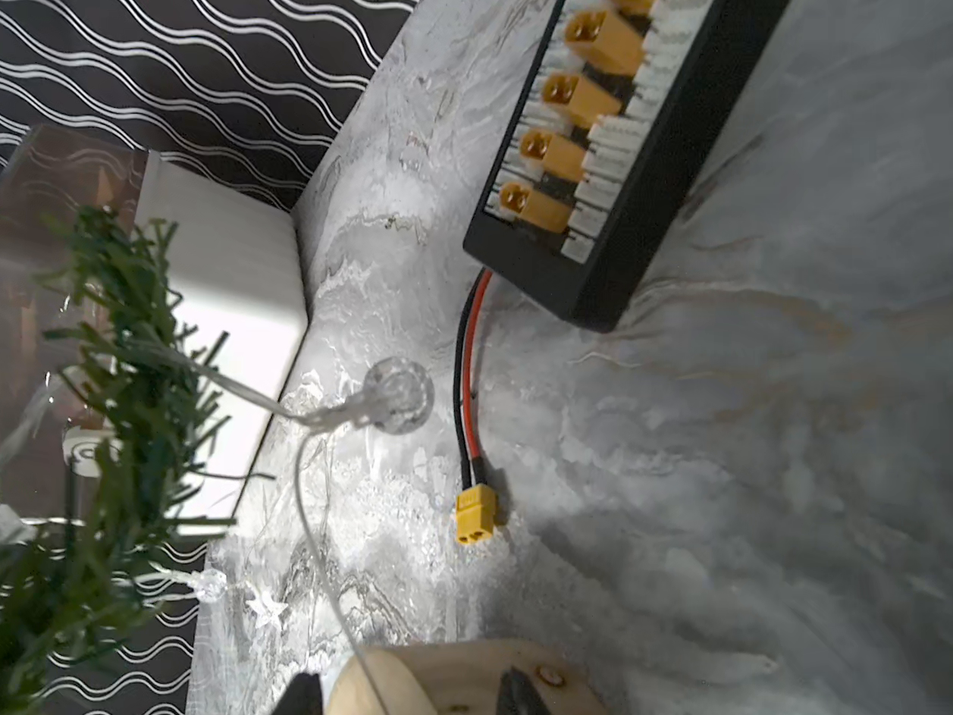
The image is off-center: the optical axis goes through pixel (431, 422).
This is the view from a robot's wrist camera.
Prompt: the fingertips are the origin. camera axes are x forward, y right, z up. where is the yellow plug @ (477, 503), in centimetres?
Response: (8.1, 2.0, 2.2)

